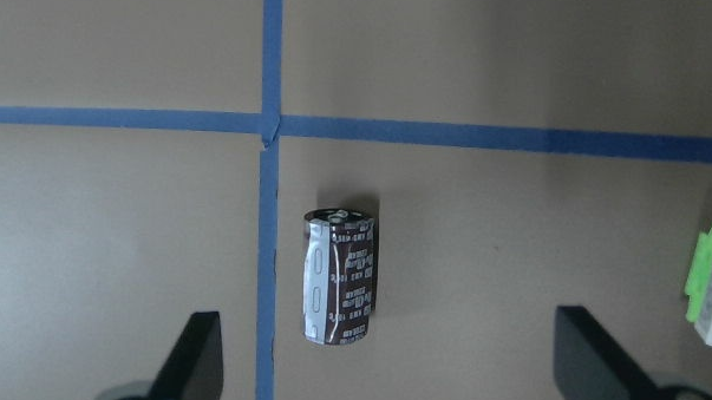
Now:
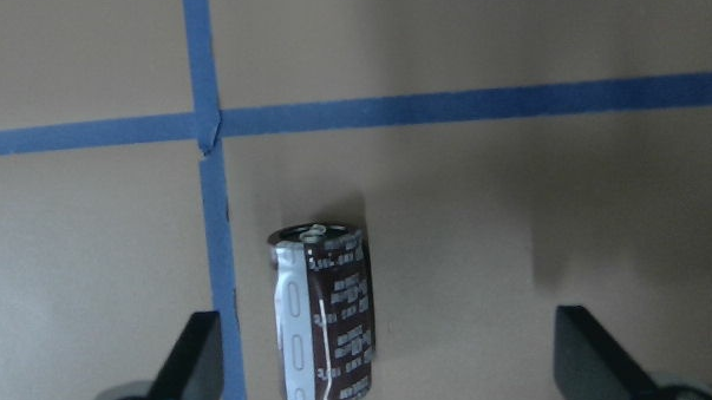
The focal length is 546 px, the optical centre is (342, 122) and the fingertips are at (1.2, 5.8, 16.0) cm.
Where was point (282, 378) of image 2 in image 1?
[303, 316]
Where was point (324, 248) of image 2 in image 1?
[344, 227]
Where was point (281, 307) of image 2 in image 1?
[308, 266]
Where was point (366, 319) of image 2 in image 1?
[369, 283]
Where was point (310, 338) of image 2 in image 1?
[327, 290]
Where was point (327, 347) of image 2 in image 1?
[338, 298]
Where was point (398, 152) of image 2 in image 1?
[411, 165]
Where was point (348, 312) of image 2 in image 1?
[356, 275]
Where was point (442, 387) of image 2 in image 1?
[420, 343]
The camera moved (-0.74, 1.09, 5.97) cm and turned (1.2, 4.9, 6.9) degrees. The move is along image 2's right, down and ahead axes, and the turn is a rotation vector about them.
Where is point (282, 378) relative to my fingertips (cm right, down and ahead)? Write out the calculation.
Match in image 1: (303, 316)
Lens distortion: small
Without the rotation = (303, 316) rotated by (-1.2, -4.9, -6.9) degrees = (280, 337)
Shift in y = 337 - 378 = -41 px
Pixels from centre = 337 - 122 = 215 px
Depth = (focal length × move down - pixels from centre × move ahead) / shift = (546 × 1.09 - 215 × 5.97) / (-41) = (595.14 - 1283.55) / (-41) = -688.41 / (-41) = 16.8 cm
Right of the camera = (x - centre x) × depth / focal length = (282 - 342) × 16.8 / 546 = -1.8 cm
Down from the camera = (y - centre y) × depth / focal length = (378 - 122) × 16.8 / 546 = 7.9 cm
From the fingertips = (right, down, depth) - fingertips = (-1.8, 7.9, 16.8) - (1.2, 5.8, 16.0) = (-3.0, 2.1, 0.8) cm
Would closing now pinch that exact spot? no
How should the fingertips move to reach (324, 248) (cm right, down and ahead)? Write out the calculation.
Match in image 1: (344, 227)
Lens distortion: small
Without the rotation = (344, 227) rotated by (-1.2, -4.9, -6.9) degrees = (311, 241)
Shift in x = 311 - 324 = -13 px
Pixels from centre = 311 - 342 = -31 px
Depth = (focal length × move right - pixels from centre × move ahead) / shift = (546 × (-0.74) - (-31) × 5.97) / (-13) = (-404.04 - (-185.07)) / (-13) = -218.97 / (-13) = 16.8 cm
Right of the camera = (x - centre x) × depth / focal length = (324 - 342) × 16.8 / 546 = -0.6 cm
Down from the camera = (y - centre y) × depth / focal length = (248 - 122) × 16.8 / 546 = 3.9 cm
From the fingertips = (right, down, depth) - fingertips = (-0.6, 3.9, 16.8) - (1.2, 5.8, 16.0) = (-1.8, -1.9, 0.8) cm
Would closing now pinch that exact spot? no
